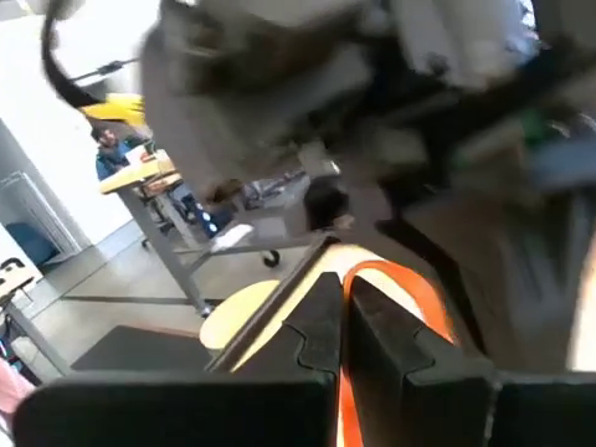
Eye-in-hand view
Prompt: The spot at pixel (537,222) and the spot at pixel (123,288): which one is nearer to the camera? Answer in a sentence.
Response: Looking at the spot at pixel (537,222) and the spot at pixel (123,288), the camera sits closer to the spot at pixel (537,222).

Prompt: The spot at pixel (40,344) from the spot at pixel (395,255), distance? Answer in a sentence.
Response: From the spot at pixel (40,344) to the spot at pixel (395,255) it is 276.4 centimetres.

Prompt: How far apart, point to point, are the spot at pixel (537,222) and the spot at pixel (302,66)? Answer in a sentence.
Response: The Euclidean distance from the spot at pixel (537,222) to the spot at pixel (302,66) measures 7.2 centimetres.

